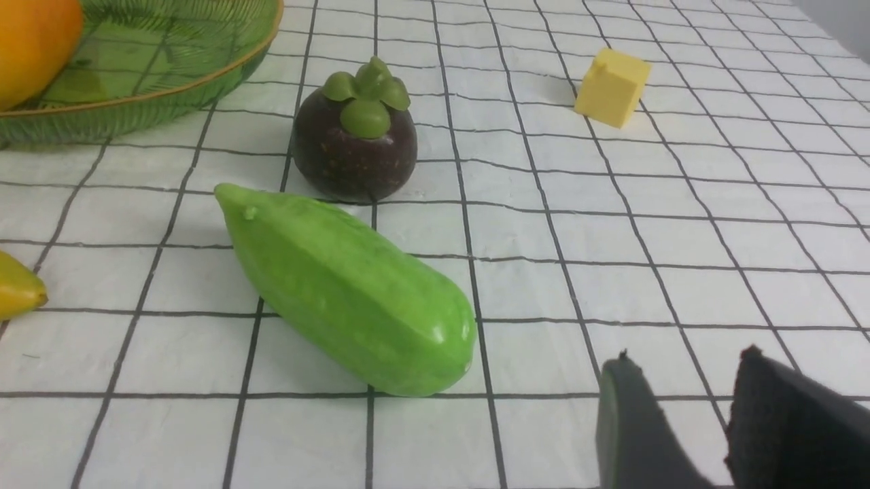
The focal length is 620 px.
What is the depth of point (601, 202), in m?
0.36
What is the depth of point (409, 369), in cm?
22.0
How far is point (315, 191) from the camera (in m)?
0.34
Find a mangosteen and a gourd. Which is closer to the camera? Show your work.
Mangosteen: pixel (355, 136), depth ≈ 30.1 cm
Gourd: pixel (346, 293), depth ≈ 22.4 cm
Compare the depths: 22.4 < 30.1
Closer: gourd
